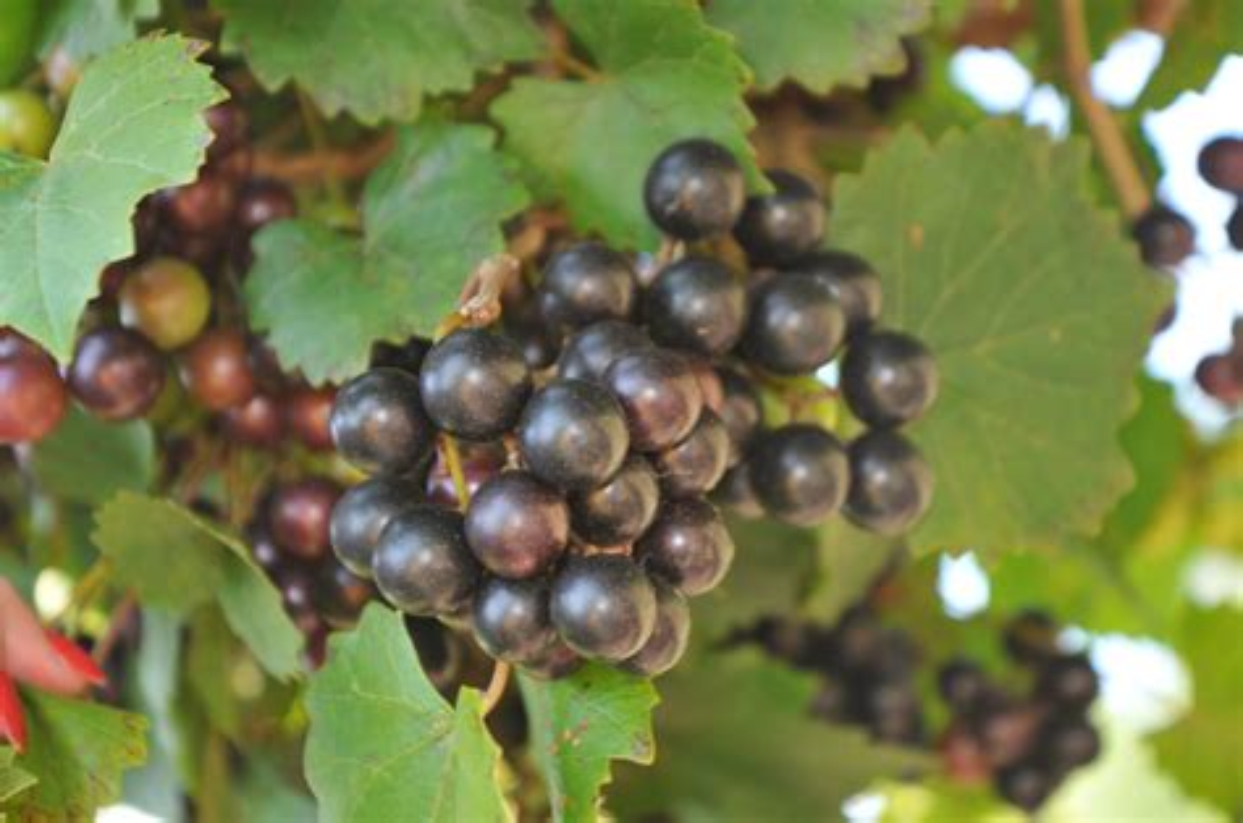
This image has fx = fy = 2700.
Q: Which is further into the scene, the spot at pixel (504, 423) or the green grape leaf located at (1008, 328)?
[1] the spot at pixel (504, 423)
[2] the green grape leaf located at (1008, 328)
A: [2]
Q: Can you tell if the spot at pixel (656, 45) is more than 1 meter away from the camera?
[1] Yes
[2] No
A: [2]
